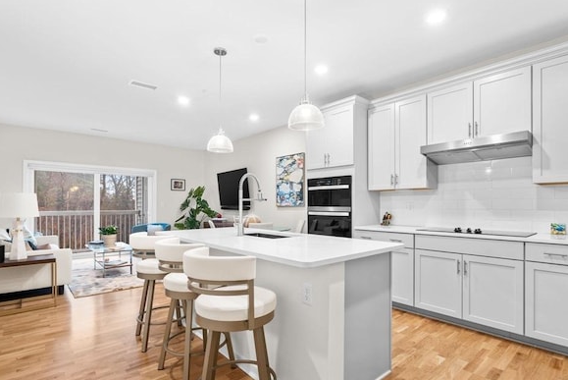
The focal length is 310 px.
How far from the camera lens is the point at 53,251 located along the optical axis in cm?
409

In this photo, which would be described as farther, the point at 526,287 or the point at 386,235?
the point at 386,235

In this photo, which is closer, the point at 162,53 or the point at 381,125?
the point at 162,53

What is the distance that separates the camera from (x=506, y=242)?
267 cm

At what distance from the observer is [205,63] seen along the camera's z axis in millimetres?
3316

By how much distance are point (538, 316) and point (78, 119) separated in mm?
6637

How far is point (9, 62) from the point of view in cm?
327

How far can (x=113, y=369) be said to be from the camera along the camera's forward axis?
7.47 feet

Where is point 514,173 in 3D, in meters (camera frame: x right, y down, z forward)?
(2.30, -0.16, 3.10)

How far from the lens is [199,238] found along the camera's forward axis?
2.79 metres

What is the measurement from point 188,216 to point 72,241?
95.5 inches

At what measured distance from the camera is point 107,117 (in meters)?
5.27

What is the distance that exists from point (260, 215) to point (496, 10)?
470 centimetres

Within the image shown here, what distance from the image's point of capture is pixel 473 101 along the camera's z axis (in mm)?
3136

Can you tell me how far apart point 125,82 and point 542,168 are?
445 cm

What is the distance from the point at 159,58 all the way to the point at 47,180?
494 cm

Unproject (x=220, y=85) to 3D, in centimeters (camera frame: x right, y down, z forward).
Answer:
(-79, -128, 394)

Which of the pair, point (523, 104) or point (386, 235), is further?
point (386, 235)

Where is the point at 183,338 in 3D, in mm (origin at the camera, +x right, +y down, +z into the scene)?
(-896, 1329, 2807)

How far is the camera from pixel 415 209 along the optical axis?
12.6ft

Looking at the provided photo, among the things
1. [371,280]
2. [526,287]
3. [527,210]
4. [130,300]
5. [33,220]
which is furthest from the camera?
[33,220]

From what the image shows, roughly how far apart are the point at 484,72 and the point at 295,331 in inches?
117

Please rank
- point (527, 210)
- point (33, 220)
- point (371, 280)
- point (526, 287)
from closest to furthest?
point (371, 280) → point (526, 287) → point (527, 210) → point (33, 220)
